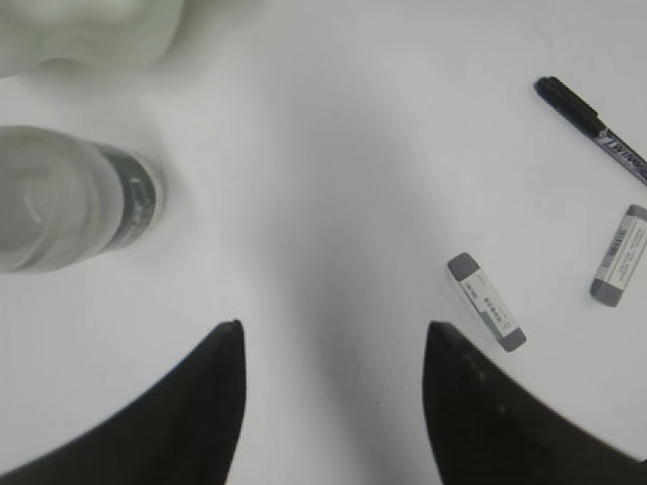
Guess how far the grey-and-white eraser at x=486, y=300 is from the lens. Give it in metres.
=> About 0.31 metres.
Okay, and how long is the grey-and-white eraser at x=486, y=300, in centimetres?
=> 7 centimetres, roughly.
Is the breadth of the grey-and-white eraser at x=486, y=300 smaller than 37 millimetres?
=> yes
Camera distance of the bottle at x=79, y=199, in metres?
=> That's 0.18 metres.
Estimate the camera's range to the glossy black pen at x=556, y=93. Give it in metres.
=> Its depth is about 0.30 metres.
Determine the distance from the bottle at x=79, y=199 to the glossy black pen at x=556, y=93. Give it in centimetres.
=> My estimate is 26 centimetres.
